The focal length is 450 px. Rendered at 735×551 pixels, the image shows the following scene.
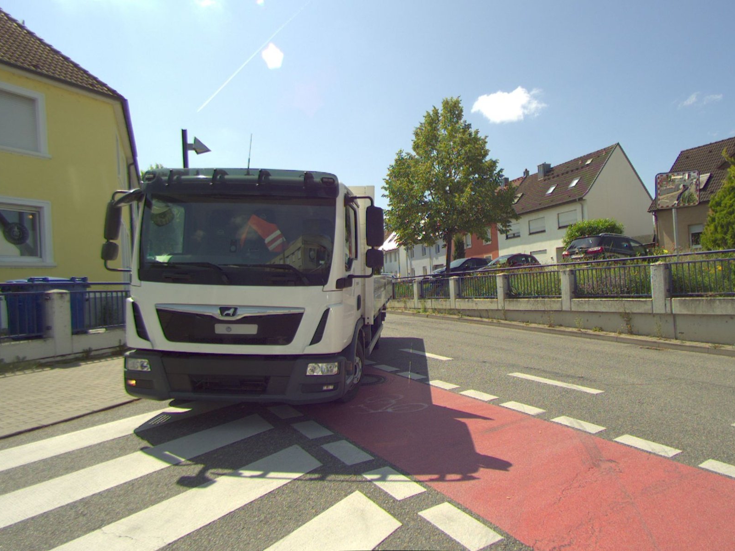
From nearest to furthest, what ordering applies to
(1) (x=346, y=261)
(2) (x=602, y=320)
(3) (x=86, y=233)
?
(1) (x=346, y=261)
(2) (x=602, y=320)
(3) (x=86, y=233)

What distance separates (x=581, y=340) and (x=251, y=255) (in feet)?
26.9

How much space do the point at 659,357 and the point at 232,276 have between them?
7777 mm

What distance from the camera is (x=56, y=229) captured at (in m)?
13.9

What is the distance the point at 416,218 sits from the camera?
22907mm

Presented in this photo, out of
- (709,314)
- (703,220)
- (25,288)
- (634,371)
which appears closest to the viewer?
(634,371)

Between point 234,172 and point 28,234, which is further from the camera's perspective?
point 28,234

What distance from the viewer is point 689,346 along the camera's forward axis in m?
9.41

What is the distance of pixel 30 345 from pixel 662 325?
13047mm

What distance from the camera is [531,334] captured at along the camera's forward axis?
11.5m

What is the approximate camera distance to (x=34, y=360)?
8255 millimetres

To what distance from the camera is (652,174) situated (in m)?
10.9

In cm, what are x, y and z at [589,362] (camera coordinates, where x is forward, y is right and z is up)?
(768, 389, -147)

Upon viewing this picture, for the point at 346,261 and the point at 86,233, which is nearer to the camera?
the point at 346,261

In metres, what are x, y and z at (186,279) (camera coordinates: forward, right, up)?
(4.83, -1.87, -0.04)

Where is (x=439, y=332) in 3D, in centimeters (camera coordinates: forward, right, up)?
(1178, 191, -144)

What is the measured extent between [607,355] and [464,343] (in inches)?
114

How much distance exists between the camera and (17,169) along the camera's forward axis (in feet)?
43.4

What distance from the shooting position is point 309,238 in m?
5.92

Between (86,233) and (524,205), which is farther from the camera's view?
(524,205)

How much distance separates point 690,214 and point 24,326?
33369 mm

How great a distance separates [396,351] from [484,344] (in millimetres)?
2179

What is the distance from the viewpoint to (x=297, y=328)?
4673 mm
